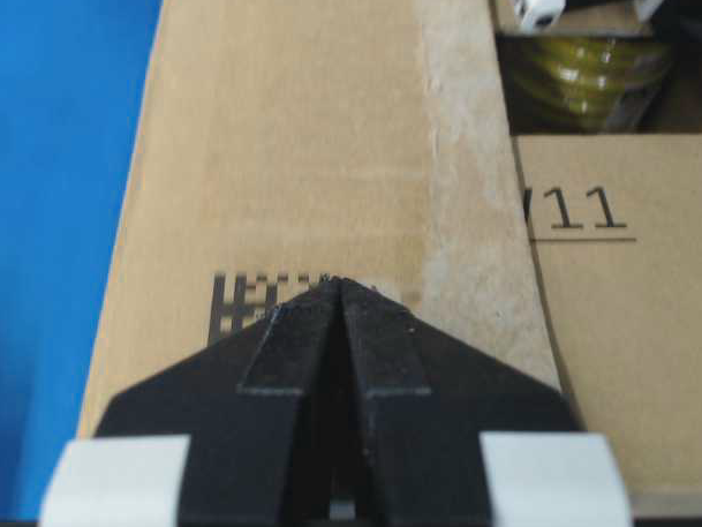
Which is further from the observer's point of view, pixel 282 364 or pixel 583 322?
pixel 583 322

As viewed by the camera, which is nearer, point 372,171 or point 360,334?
point 360,334

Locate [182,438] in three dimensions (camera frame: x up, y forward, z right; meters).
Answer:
(-0.018, 0.076, -0.017)

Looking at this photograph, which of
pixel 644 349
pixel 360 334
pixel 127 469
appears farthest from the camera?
pixel 644 349

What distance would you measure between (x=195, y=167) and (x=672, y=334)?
0.118 meters

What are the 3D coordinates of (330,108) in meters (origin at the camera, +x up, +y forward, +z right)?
(0.041, 0.199, -0.005)

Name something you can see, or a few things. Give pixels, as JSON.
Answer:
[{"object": "yellowish roll", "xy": [582, 72]}]

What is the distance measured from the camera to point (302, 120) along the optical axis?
0.196m

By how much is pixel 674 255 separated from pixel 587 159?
34 mm

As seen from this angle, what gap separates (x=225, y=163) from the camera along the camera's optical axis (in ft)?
0.609

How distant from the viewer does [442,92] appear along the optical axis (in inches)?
8.08

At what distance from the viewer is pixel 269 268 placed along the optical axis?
16.9 cm

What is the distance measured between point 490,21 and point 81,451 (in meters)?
0.189

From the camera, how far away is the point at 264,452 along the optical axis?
74 millimetres

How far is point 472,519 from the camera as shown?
0.220 ft

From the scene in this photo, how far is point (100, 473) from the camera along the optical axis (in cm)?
7.1

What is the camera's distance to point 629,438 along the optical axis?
0.161 metres

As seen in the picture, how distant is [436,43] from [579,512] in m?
0.172
